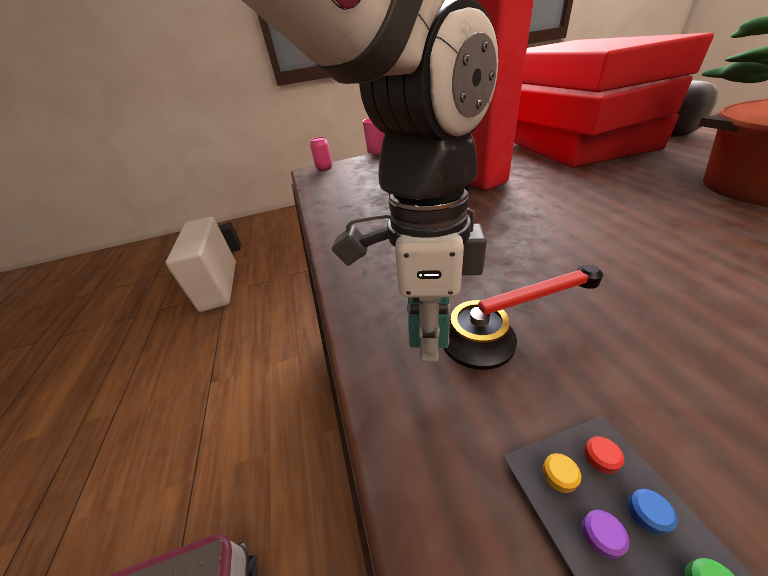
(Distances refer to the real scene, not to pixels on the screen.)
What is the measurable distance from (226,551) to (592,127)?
51.42 inches

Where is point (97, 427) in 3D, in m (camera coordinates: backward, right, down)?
(-1.260, -1.175, 0.572)

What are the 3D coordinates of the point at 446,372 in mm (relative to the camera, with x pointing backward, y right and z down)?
(-384, 78, 106)

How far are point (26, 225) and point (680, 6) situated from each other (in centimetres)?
592.4

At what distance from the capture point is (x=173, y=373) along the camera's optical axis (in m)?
1.44

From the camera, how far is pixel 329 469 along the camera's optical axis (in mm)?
1029

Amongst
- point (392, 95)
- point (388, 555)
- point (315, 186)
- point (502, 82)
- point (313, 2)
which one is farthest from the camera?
point (315, 186)

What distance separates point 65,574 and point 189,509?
337mm

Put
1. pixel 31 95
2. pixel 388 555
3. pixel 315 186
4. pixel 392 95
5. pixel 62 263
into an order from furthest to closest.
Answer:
1. pixel 62 263
2. pixel 31 95
3. pixel 315 186
4. pixel 388 555
5. pixel 392 95

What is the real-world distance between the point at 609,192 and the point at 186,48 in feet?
8.77

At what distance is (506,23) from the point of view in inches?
22.83

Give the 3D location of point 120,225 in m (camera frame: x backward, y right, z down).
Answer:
(-2.546, -2.184, -0.518)

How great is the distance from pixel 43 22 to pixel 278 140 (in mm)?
1396

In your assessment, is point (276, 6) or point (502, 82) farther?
point (502, 82)

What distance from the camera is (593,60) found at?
2.335 ft

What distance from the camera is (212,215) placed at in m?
2.71

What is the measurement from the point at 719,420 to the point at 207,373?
1.61 meters

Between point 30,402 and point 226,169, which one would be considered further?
point 226,169

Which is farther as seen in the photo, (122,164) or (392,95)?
(122,164)

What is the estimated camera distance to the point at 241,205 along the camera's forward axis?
8.966 ft

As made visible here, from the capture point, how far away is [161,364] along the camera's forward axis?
149.1 cm

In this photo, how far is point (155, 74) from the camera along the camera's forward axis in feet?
6.85

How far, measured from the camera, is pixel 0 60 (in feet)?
6.08
